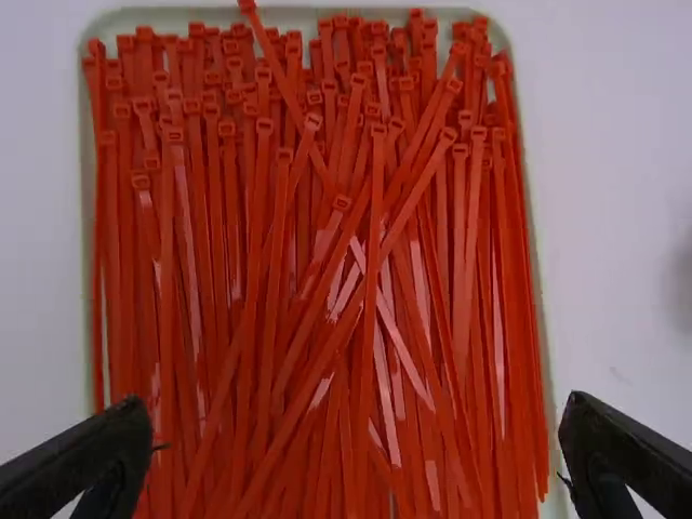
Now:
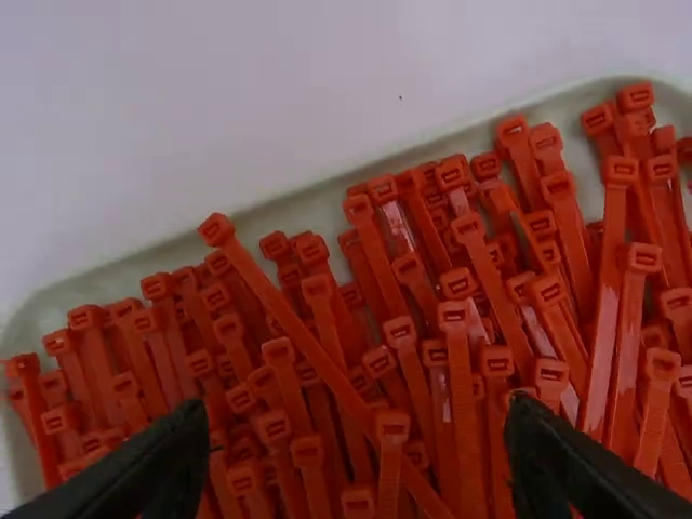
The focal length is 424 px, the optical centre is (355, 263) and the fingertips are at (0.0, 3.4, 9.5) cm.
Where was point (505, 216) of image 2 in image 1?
[399, 57]
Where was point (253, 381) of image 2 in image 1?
[243, 89]
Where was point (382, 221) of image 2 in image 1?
[335, 39]
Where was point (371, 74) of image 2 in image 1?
out of view
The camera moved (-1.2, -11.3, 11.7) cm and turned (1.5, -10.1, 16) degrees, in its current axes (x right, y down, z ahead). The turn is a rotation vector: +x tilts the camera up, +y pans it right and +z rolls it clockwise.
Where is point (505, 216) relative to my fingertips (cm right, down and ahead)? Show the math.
Match in image 1: (399, 57)
Lens distortion: small
With the camera's turn undone = (399, 57) rotated by (-1.5, 10.1, -16) degrees = (416, 52)
Parallax in y = 52 − 216 = -164 px
Pixels from centre = 52 − 263 = -211 px
Depth = (focal length × move down − pixels from centre × move ahead) ÷ parallax = (424 × (-11.3) − (-211) × 11.7) ÷ (-164) = (-4791.2 − (-2468.7)) ÷ (-164) = -2322.5 ÷ (-164) = 14.2 cm
Right of the camera = (x − centre x) × depth ÷ focal length = (505 − 355) × 14.2 ÷ 424 = 5.0 cm
Down from the camera = (y − centre y) × depth ÷ focal length = (216 − 263) × 14.2 ÷ 424 = -1.6 cm
From the fingertips = (right, down, depth) − fingertips = (5.0, -1.6, 14.2) − (0.0, 3.4, 9.5) = (5.0, -5.0, 4.7) cm
Between the fingers? no
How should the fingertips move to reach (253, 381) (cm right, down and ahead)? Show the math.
Match in image 1: (243, 89)
Lens distortion: small
With the camera's turn undone = (243, 89) rotated by (-1.5, 10.1, -16) degrees = (280, 134)
Parallax in y = 134 − 381 = -247 px
Pixels from centre = 134 − 263 = -129 px
Depth = (focal length × move down − pixels from centre × move ahead) ÷ parallax = (424 × (-11.3) − (-129) × 11.7) ÷ (-247) = (-4791.2 − (-1509.3)) ÷ (-247) = -3281.9 ÷ (-247) = 13.3 cm
Right of the camera = (x − centre x) × depth ÷ focal length = (253 − 355) × 13.3 ÷ 424 = -3.2 cm
Down from the camera = (y − centre y) × depth ÷ focal length = (381 − 263) × 13.3 ÷ 424 = 3.7 cm
From the fingertips = (right, down, depth) − fingertips = (-3.2, 3.7, 13.3) − (0.0, 3.4, 9.5) = (-3.2, 0.3, 3.8) cm
Between the fingers? no
